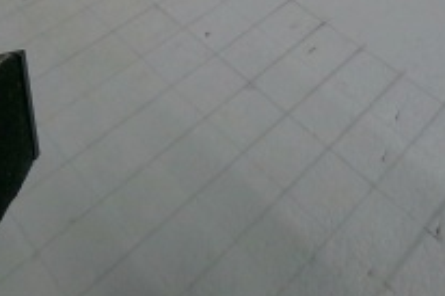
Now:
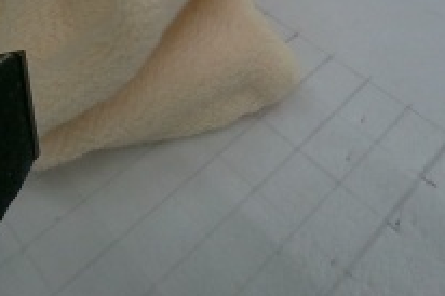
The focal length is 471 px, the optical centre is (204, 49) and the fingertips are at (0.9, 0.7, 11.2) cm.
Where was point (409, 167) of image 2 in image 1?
out of view
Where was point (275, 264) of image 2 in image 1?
[308, 274]
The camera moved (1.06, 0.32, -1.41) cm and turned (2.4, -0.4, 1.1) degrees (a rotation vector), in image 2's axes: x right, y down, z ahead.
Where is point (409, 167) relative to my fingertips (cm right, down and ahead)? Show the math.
Same point in image 1: out of view, so can't triangulate
Depth by eye ≈ 17.5 cm
Right of the camera = (x − centre x) × depth ÷ focal length = (409 − 204) × 17.5 ÷ 471 = 7.6 cm
Down from the camera = (y − centre y) × depth ÷ focal length = (167 − 49) × 17.5 ÷ 471 = 4.4 cm
Offset = (right, down, depth) − fingertips = (7.6, 4.4, 17.5) − (0.9, 0.7, 11.2) = (6.7, 3.7, 6.3) cm
Between the fingers? no
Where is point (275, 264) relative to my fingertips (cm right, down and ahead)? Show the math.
Same point in image 1: (308, 274)
Lens distortion: small
Without the rotation = (308, 274) rotated by (-2.4, 0.4, -1.1) degrees = (318, 297)
Shift in x = 318 − 275 = 43 px
Pixels from centre = 318 − 204 = 114 px
Depth = (focal length × move right − pixels from centre × move ahead) ÷ shift = (471 × 1.06 − 114 × (-1.41)) ÷ 43 = (499.26 − (-160.74)) ÷ 43 = 660 ÷ 43 = 15.3 cm
Right of the camera = (x − centre x) × depth ÷ focal length = (275 − 204) × 15.3 ÷ 471 = 2.3 cm
Down from the camera = (y − centre y) × depth ÷ focal length = (264 − 49) × 15.3 ÷ 471 = 7.0 cm
Offset = (right, down, depth) − fingertips = (2.3, 7.0, 15.3) − (0.9, 0.7, 11.2) = (1.4, 6.3, 4.1) cm
Between the fingers? no
